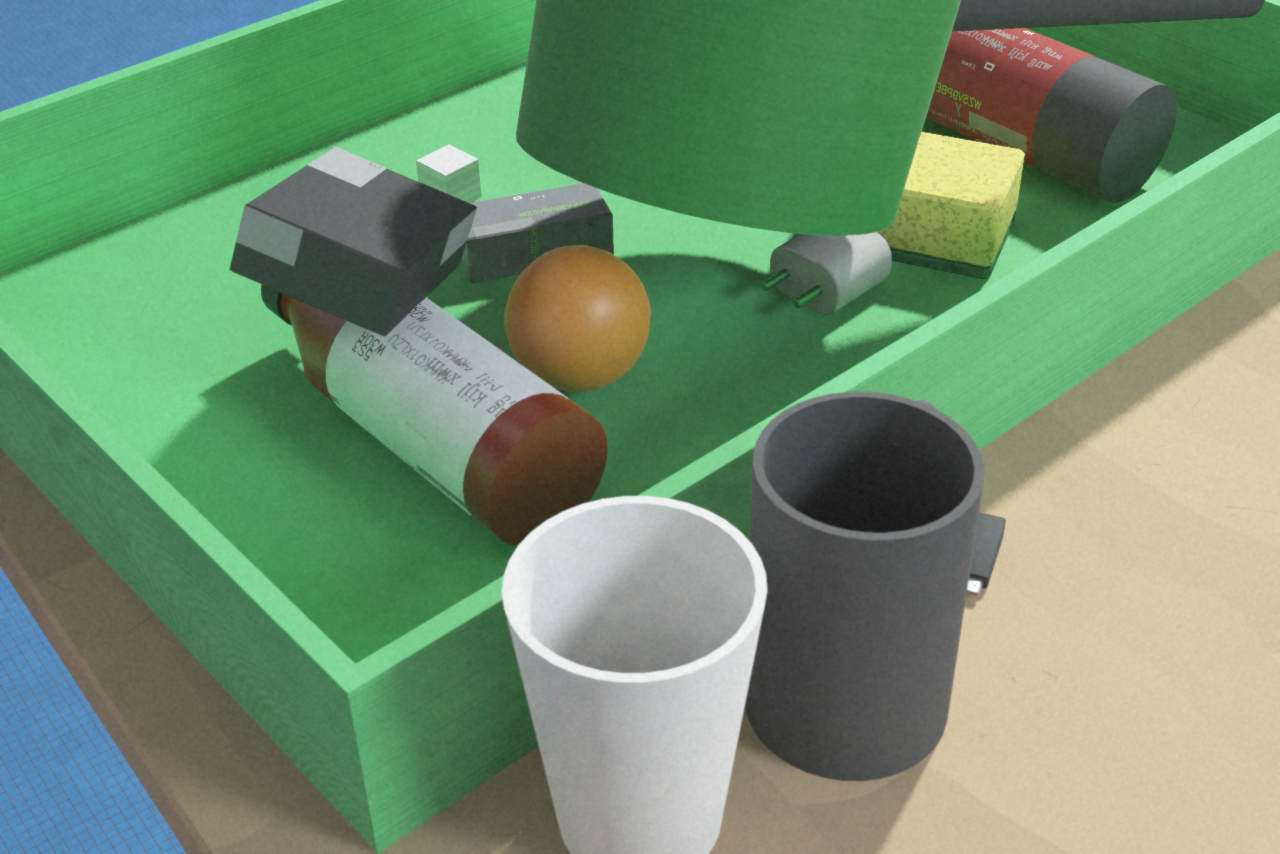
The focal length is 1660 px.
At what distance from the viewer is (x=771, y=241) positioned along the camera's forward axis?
31.11 inches

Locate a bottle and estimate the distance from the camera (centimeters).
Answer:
(455, 412), 60.9 centimeters

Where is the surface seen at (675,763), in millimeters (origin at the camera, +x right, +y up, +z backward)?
(10, -95, -469)

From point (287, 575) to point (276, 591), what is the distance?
0.364 feet

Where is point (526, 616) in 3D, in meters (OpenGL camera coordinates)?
(-0.033, -0.055, -0.482)

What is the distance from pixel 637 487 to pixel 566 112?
149 millimetres

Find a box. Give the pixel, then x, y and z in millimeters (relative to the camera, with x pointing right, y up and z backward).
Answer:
(353, 239), at (-107, 70, -622)

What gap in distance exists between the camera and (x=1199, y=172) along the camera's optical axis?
694 millimetres

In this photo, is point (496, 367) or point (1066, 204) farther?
point (1066, 204)

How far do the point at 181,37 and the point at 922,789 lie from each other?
282.9 centimetres

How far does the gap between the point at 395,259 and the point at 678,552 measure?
187 millimetres

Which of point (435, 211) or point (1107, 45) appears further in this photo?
point (1107, 45)

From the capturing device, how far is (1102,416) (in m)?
0.688

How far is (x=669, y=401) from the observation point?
0.695m

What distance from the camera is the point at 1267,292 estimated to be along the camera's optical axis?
2.480ft

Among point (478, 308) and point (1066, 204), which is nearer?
point (478, 308)

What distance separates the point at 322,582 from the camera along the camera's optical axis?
2.015 feet

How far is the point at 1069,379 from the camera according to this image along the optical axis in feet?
2.290

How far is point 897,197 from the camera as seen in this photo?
26.72 inches
